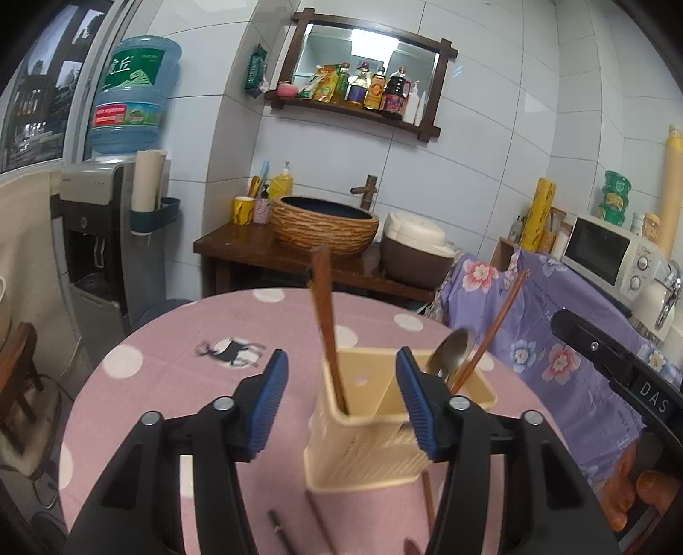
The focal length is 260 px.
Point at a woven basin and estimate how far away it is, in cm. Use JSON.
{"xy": [304, 222], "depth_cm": 74.7}
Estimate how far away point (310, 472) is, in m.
0.220
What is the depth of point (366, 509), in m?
0.198
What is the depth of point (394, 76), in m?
0.800
